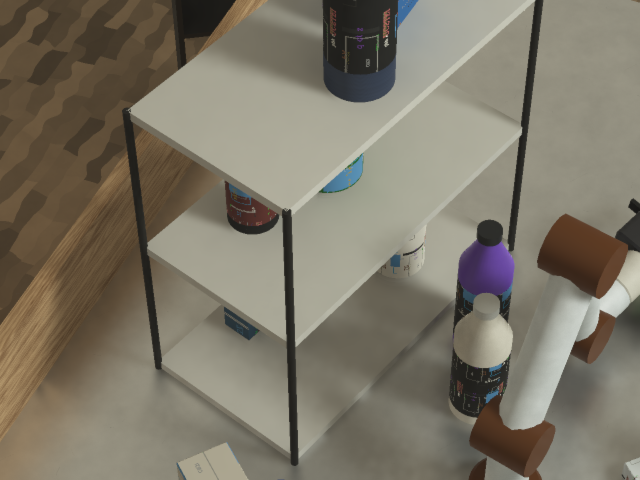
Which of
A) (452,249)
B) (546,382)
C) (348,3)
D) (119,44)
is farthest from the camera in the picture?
(119,44)

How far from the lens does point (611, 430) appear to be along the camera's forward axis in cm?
208.3

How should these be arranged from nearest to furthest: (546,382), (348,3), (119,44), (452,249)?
(348,3) → (546,382) → (452,249) → (119,44)

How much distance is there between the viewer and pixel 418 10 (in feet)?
6.276

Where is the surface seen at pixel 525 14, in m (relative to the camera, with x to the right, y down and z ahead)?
(0.301, -0.330, 2.565)

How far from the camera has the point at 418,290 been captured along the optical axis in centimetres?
220.9

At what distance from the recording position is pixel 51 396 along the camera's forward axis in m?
2.120

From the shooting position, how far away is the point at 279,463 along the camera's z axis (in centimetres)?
205.5

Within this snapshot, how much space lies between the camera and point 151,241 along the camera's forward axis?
1981 mm

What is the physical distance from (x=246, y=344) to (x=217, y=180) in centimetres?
29.1

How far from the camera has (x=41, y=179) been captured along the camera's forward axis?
11.361 ft

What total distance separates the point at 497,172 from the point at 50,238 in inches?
49.59

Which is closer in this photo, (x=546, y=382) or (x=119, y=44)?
(x=546, y=382)

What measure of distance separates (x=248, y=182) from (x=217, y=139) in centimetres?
6.9

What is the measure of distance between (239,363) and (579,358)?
41.1 centimetres

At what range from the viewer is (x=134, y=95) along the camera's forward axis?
3.616 meters

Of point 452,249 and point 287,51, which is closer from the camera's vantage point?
point 287,51

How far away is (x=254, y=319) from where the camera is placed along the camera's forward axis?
75.08 inches

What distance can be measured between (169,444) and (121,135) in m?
1.552

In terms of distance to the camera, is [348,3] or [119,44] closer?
[348,3]

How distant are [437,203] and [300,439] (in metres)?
0.322

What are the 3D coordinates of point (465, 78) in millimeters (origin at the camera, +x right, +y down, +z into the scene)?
(206, -228, 2478)

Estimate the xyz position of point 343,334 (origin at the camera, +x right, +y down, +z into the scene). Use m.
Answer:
(0.029, 0.117, 2.164)
